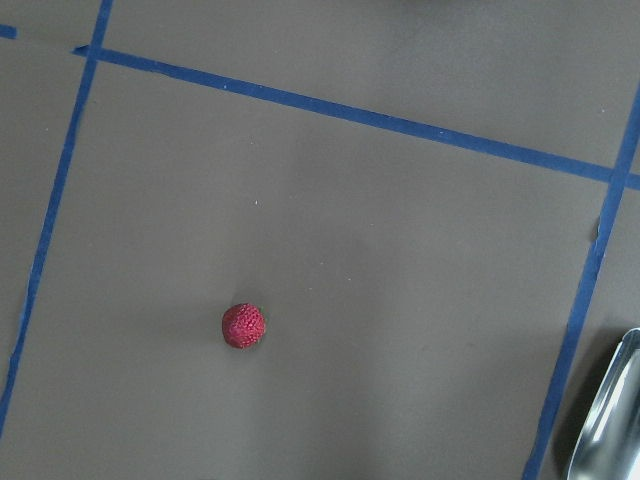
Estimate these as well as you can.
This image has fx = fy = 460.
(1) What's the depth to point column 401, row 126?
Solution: 33.1 cm
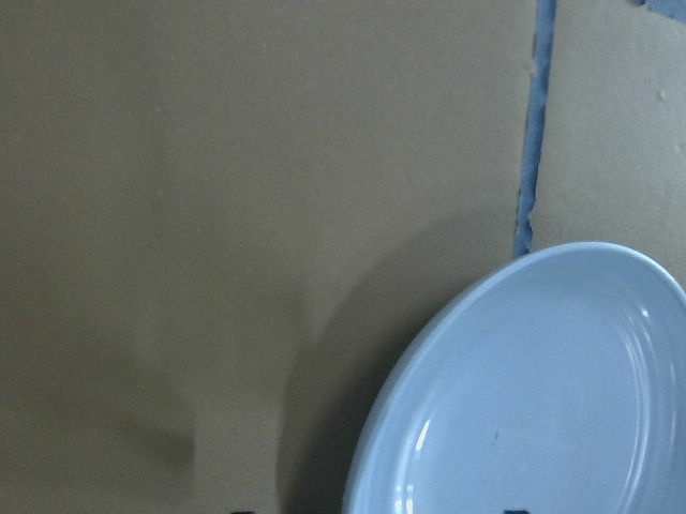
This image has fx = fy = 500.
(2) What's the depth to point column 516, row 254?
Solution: 20.8 cm
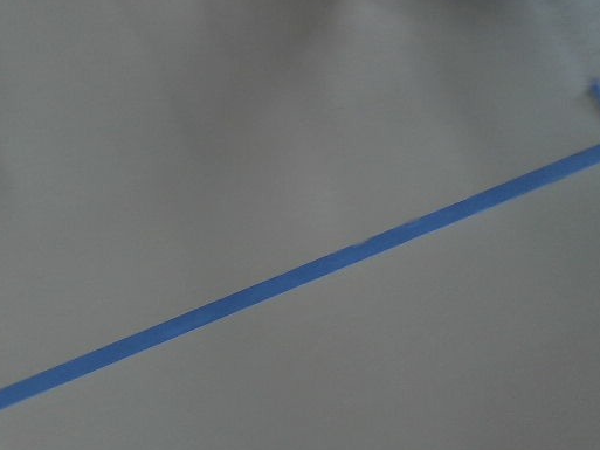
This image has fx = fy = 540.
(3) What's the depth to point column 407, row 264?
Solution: 30.4 cm
